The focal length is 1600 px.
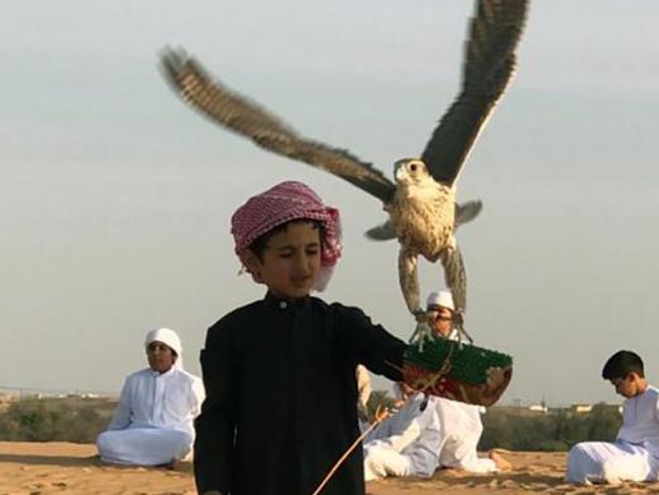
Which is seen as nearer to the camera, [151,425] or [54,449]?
[151,425]

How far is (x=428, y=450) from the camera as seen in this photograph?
11.5 metres

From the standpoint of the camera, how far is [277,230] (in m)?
3.97

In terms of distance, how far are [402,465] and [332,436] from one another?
730 centimetres

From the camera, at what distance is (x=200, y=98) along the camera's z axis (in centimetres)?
885

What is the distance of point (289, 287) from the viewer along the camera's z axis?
4.05 m

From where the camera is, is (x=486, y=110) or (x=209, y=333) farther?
(x=486, y=110)

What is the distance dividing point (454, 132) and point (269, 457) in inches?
196

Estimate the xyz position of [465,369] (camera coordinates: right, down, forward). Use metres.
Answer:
(0.32, 0.29, 3.81)

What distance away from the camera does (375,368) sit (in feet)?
13.1

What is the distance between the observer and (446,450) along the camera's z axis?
11698 millimetres

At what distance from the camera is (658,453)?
10534mm

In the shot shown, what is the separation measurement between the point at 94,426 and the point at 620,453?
17.6 metres

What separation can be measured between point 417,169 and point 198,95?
4.61 feet

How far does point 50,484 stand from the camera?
39.1ft

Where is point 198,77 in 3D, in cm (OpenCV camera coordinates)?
(-73, -95, 894)

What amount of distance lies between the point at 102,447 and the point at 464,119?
19.0 ft

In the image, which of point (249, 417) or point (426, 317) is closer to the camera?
point (249, 417)

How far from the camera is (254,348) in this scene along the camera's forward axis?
4.07 metres

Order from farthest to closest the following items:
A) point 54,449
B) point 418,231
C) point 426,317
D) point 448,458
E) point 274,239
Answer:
point 54,449 > point 448,458 > point 418,231 > point 426,317 > point 274,239

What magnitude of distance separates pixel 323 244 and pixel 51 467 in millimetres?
9887

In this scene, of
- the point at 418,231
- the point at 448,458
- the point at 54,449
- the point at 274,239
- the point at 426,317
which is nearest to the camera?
the point at 274,239

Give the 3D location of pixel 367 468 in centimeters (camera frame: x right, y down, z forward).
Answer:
(26, 153, 1107)
